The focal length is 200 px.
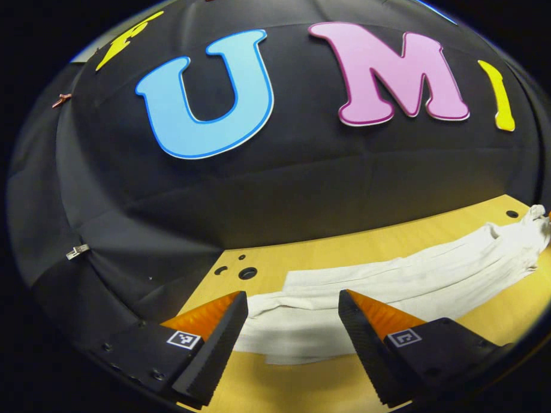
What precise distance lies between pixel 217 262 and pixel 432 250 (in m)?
0.61

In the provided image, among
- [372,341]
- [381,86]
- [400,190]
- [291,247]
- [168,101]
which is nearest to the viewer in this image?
[372,341]

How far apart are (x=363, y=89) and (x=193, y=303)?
66.3 cm

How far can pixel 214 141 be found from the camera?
373mm

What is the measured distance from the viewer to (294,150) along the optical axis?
1.236 feet

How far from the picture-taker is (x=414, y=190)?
391mm

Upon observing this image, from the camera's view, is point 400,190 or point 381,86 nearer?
point 381,86

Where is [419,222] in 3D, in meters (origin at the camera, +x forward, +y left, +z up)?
(0.443, -0.419, -0.051)

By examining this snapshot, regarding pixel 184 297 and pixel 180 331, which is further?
pixel 184 297

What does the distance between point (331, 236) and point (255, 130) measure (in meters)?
0.38

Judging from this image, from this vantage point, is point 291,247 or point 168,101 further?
point 291,247

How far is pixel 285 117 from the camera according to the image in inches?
13.29

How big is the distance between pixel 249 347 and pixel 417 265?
0.38 metres

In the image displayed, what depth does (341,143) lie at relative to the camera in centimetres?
35.3

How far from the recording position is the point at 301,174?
0.41 m

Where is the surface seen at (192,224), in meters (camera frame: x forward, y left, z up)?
(0.540, 0.251, -0.060)

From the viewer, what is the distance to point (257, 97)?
31.5 cm

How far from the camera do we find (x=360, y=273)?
1.159ft

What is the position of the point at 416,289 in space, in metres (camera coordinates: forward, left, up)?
(0.250, -0.254, -0.175)

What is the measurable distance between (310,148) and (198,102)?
266 mm

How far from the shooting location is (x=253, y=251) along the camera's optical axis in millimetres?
588

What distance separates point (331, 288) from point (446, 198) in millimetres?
437

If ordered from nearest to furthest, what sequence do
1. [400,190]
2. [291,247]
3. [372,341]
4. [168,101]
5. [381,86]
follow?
[372,341], [381,86], [168,101], [400,190], [291,247]
